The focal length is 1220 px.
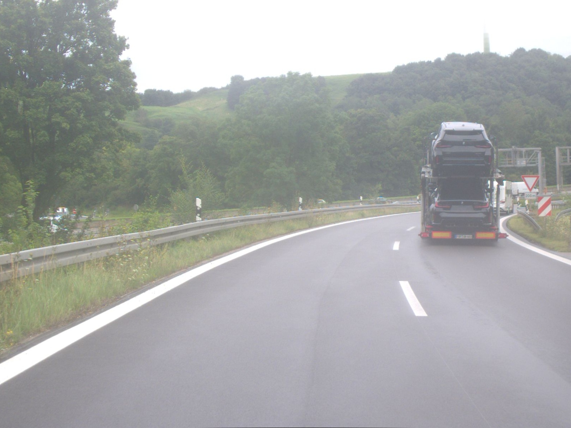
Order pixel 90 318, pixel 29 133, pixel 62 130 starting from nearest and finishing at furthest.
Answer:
1. pixel 90 318
2. pixel 29 133
3. pixel 62 130

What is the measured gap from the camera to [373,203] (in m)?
77.6

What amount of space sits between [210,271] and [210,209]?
7.51 metres

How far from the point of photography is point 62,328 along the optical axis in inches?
529

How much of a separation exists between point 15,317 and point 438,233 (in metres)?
24.3

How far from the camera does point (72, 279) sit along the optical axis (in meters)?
15.4

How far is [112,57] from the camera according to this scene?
37642mm

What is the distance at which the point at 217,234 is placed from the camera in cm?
3355

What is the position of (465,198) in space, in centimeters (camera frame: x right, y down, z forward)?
(523, -43, 3538)

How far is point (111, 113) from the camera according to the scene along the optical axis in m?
36.6

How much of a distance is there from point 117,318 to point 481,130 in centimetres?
2210

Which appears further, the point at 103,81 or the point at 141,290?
the point at 103,81

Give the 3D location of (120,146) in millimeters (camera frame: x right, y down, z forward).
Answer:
(-4934, -2016, 36522)

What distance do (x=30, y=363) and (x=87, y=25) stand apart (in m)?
26.6

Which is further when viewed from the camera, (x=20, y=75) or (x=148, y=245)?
(x=20, y=75)

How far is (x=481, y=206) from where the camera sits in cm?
3511

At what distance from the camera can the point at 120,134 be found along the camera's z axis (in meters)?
36.8

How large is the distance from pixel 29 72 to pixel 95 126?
149 inches

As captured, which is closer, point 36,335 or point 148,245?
point 36,335

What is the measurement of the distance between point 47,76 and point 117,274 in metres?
21.0

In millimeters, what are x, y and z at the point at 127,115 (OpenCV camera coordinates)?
(-4897, -3048, 37905)

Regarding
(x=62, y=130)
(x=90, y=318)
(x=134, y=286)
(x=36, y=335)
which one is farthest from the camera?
(x=62, y=130)

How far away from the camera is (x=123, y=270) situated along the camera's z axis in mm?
17826
